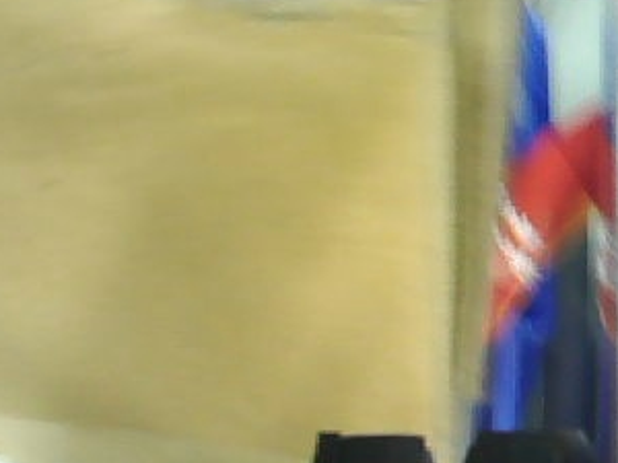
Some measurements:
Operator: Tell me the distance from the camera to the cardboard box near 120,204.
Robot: 0.214 m, roughly.
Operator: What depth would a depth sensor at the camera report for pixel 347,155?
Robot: Its depth is about 0.188 m.
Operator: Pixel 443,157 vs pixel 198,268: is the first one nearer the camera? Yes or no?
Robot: Yes.
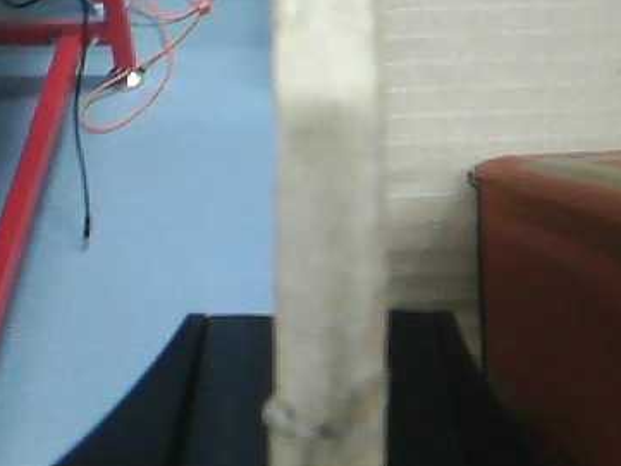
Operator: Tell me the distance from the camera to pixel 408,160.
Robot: 0.251 m, roughly.
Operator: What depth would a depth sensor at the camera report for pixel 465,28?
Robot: Its depth is about 0.245 m.
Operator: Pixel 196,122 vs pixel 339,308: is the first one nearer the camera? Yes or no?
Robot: No.
